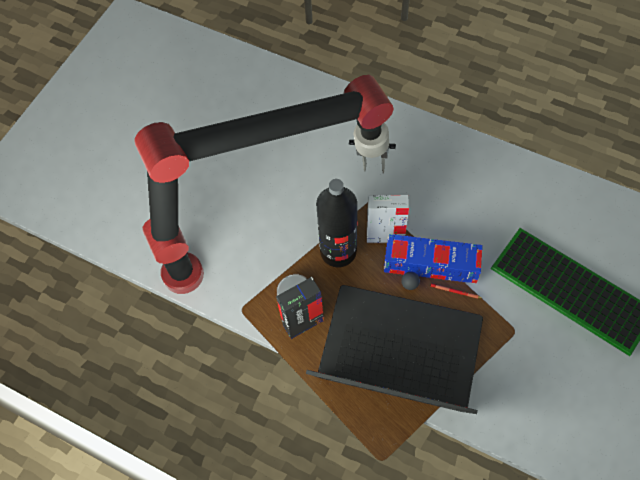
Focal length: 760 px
Give me the depth of the spot at (527, 280). Give it in feet. Reply in plain English. Answer: Depth: 5.8 feet.
what is distance of the box at pixel (433, 258) to the camera
Give it in feet. Reply in plain English. Answer: Close to 5.7 feet.
The spot at (110, 249) is how far from the bottle at pixel (337, 224) (feet)? Reply in plain English. Answer: About 2.0 feet apart.
